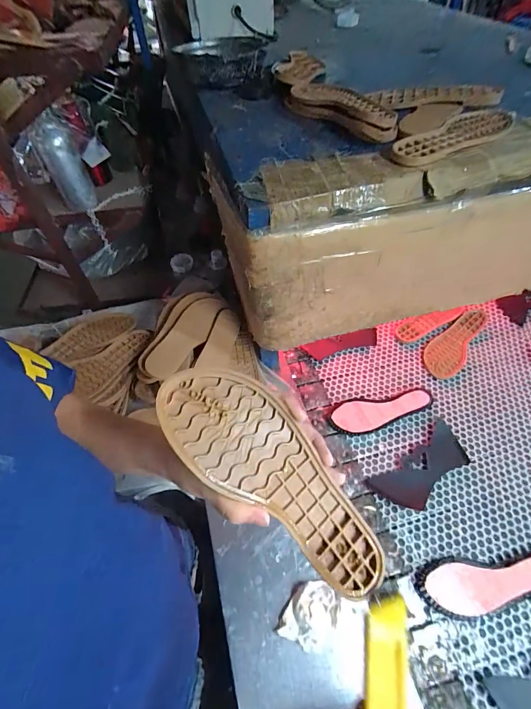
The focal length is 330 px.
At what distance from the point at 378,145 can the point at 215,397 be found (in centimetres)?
50.2

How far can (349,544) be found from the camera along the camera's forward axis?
0.946 ft

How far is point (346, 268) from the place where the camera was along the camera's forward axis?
0.55 metres

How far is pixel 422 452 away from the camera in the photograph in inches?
26.22

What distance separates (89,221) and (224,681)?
3.488 ft

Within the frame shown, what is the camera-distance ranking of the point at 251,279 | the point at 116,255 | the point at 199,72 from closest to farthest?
the point at 251,279 < the point at 199,72 < the point at 116,255

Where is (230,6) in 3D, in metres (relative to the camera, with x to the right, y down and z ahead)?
(-0.102, -1.015, 0.967)

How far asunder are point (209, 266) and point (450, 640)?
95.1 centimetres

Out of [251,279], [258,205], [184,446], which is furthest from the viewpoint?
[251,279]

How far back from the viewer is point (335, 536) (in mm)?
285

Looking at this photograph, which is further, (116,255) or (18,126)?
(116,255)

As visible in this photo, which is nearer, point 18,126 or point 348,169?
point 348,169

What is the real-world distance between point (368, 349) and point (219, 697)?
2.428 ft

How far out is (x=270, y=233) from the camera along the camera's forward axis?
48.0cm

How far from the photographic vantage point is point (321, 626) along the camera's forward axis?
0.47m

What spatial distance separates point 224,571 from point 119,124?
133.6cm

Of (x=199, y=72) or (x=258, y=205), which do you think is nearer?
(x=258, y=205)

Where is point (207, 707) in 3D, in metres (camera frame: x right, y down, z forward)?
(-0.100, 0.609, 0.572)

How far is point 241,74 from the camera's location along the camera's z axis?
72.6 centimetres

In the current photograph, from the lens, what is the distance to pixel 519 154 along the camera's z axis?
1.614ft

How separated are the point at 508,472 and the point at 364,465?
0.27m

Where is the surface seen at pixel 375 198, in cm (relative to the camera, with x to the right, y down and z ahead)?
(15.8, -22.5, 47.7)

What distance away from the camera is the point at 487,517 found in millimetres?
592
